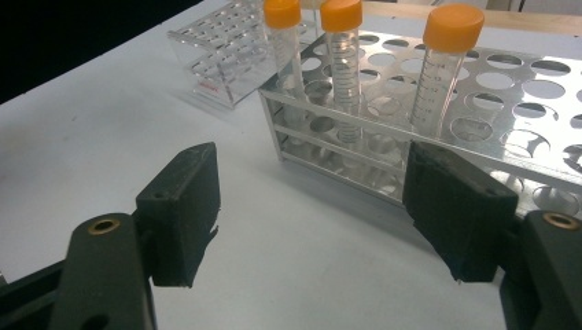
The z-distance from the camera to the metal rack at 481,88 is 168 mm.
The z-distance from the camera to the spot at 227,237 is 217 mm.
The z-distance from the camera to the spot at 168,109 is 349 mm.
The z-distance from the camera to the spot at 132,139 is 320 mm.
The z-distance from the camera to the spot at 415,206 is 96 mm.
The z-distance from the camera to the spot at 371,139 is 186 mm.
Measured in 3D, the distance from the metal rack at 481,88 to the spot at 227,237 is 188 mm.
